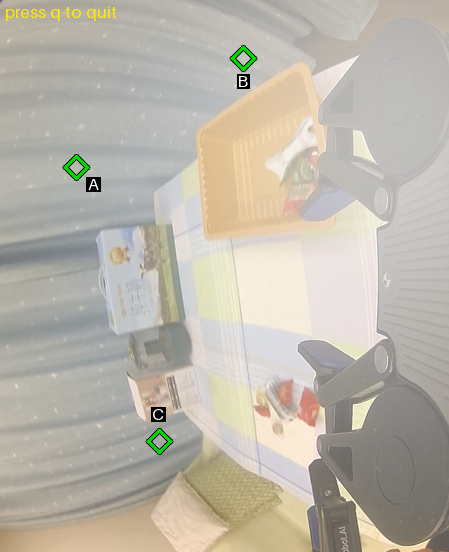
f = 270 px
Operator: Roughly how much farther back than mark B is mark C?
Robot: Mark C sits 349 mm further back.
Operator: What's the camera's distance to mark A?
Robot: It's about 709 mm away.
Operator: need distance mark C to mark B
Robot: That's roughly 1886 mm.
